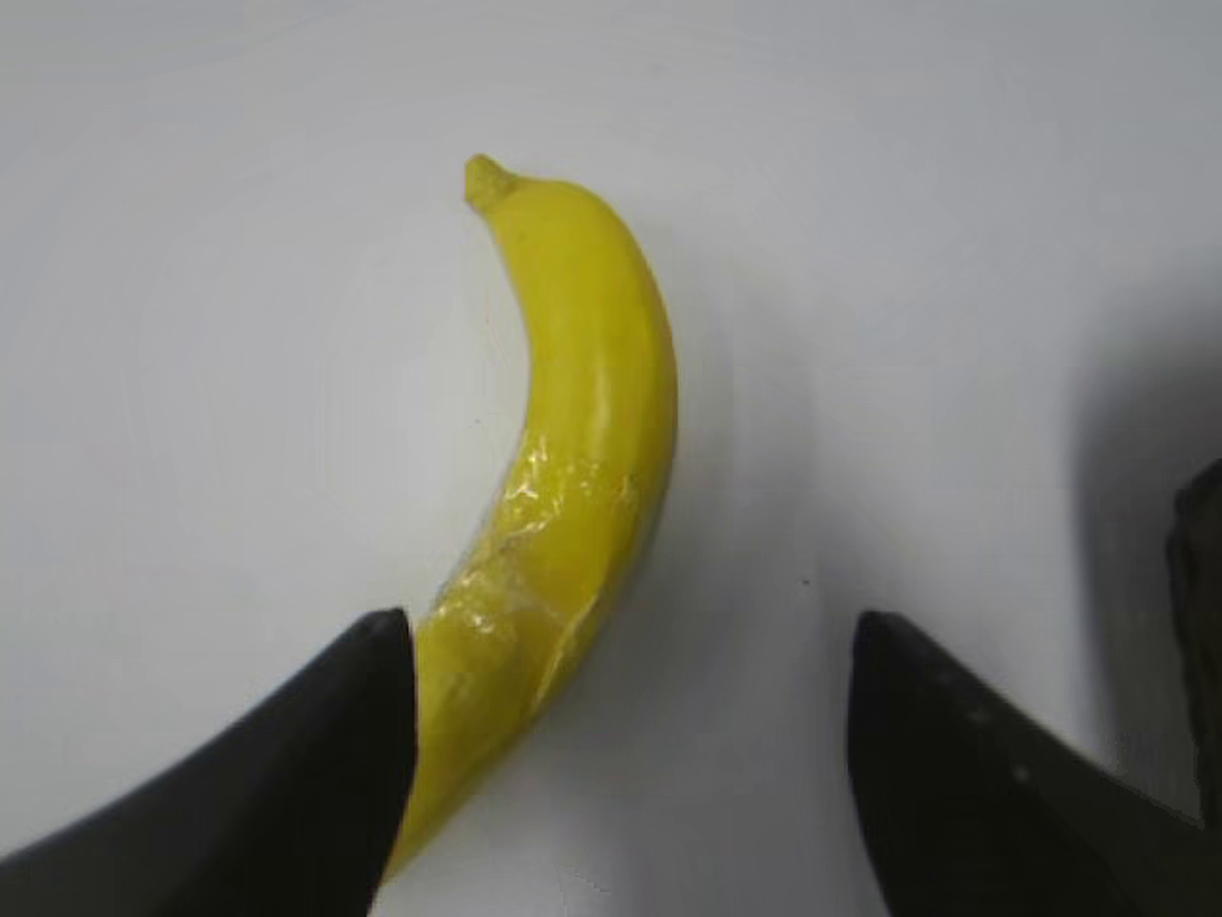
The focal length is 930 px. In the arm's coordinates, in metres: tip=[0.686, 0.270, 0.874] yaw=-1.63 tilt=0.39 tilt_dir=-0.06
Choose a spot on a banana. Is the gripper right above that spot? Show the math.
Banana: pixel (562, 476)
Going straight down, the gripper lands at: (626, 576)
Offset right in the picture ≈ -0.014 m
Offset up in the picture ≈ 0.025 m
Picture right, in the arm's axes = (cos(yaw), sin(yaw)) = (cos(-1.63), sin(-1.63)) = (-0.059, -0.998)
Picture up, in the arm's axes = (-sin(yaw), cos(yaw)) = (0.998, -0.059)
Move = offset right × picture right + offset up × picture up = -0.014 × (-0.059, -0.998) + 0.025 × (0.998, -0.059) = (0.026, 0.012) m
Goal = tip + move = (0.686, 0.270) + (0.026, 0.012) = (0.712, 0.282) m
Length of the move = √(0.026² + 0.012²) = 0.029 m
Lined up (within 0.02 m)? 0.029 ≥ 0.02, so no
